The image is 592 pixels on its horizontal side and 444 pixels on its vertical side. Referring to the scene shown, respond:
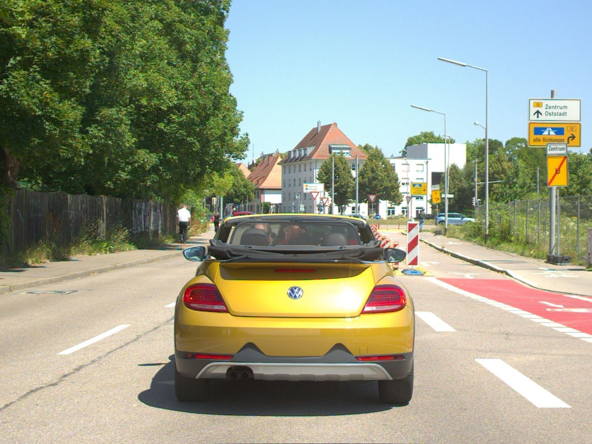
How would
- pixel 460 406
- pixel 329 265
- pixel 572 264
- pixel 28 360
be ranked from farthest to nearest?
1. pixel 572 264
2. pixel 28 360
3. pixel 460 406
4. pixel 329 265

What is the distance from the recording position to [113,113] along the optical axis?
112ft

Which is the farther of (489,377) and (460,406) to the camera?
(489,377)

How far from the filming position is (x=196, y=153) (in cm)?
5384

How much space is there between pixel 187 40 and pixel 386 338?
41.1 m

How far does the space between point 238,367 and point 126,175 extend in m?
35.7

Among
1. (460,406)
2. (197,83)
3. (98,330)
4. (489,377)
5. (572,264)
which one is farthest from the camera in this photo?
(197,83)

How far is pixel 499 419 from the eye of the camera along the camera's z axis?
366 inches

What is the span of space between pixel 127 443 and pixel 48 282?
1868cm

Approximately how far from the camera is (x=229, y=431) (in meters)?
8.84

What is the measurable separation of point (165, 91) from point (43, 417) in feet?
103

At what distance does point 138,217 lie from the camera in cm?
4973

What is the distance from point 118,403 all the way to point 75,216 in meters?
29.6

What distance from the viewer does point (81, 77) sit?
2811 cm

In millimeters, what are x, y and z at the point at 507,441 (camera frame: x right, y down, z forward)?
(1434, 1478, 8567)

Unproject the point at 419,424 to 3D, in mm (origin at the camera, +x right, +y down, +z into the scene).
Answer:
(888, 1444, 9085)

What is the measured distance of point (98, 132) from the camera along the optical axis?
111 feet

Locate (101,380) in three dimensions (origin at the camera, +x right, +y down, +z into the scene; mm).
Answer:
(-1762, 1425, 11507)

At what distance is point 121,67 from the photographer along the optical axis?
33882 millimetres

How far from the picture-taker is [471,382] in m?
11.5

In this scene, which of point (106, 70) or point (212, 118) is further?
point (212, 118)

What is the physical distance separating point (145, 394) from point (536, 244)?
128 ft

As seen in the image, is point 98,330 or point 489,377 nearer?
point 489,377
